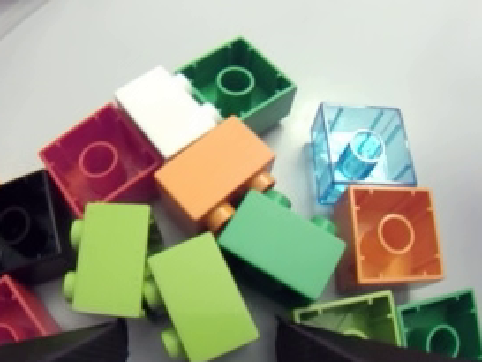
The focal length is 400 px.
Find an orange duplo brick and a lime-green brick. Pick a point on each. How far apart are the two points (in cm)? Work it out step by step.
Orange duplo brick: pixel (210, 173), depth ~ 11.3 cm
Lime-green brick: pixel (200, 297), depth ~ 10.3 cm
Gap in the image plane ~ 3.3 cm
Depth gap = 11.3 - 10.3 = 1.0 cm
Straight-line distance = sqrt(gap in the image plane**2 + depth gap**2) = sqrt(3.3**2 + 1.0**2) = 3.4 cm
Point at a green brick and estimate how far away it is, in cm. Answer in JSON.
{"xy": [451, 324], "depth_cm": 11.6}
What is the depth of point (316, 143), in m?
0.136
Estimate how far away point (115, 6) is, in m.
0.179
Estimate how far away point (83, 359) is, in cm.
7.9
